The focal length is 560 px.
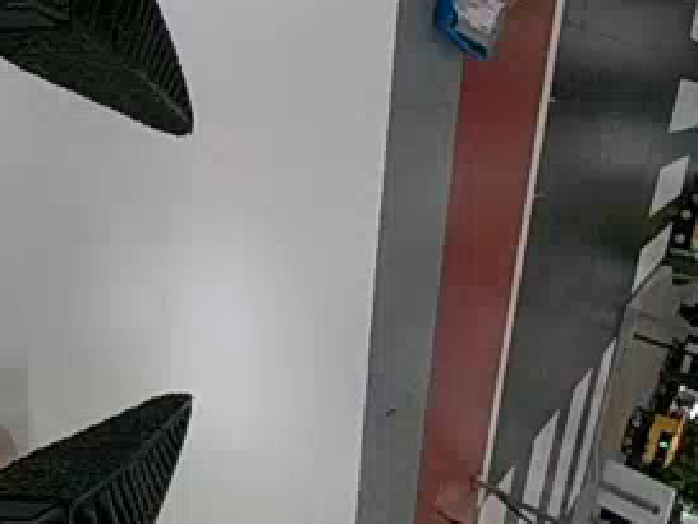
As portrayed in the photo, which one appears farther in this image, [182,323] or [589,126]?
[589,126]

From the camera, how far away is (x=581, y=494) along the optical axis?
6.34m

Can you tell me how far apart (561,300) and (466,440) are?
1.42 meters

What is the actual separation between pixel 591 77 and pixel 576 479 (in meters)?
4.59

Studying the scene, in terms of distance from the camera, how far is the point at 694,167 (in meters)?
7.56

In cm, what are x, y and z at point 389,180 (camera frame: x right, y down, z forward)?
(14.5, -28.1, 190.2)

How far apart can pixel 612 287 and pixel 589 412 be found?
1.41m

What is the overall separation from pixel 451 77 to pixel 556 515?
16.716 feet

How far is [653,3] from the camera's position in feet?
12.88

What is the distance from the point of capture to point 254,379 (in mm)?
434

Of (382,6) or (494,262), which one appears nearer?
(382,6)

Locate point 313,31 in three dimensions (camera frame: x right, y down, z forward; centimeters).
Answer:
(-2.4, -15.8, 38.4)

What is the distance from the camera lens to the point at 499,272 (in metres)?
2.91

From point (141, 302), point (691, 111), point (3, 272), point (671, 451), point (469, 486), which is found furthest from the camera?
point (671, 451)

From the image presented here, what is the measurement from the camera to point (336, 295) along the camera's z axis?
0.48m

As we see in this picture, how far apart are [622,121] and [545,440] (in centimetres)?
270.8

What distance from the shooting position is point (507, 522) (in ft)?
13.55

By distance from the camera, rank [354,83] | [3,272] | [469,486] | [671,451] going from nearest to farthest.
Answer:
[3,272]
[354,83]
[469,486]
[671,451]

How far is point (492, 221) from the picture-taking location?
2.66m

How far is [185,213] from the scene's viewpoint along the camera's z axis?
0.35 m

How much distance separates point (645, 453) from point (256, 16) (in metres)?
9.05

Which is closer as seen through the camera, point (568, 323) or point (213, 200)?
point (213, 200)

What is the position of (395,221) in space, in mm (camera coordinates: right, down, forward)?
(170, -147, 1986)
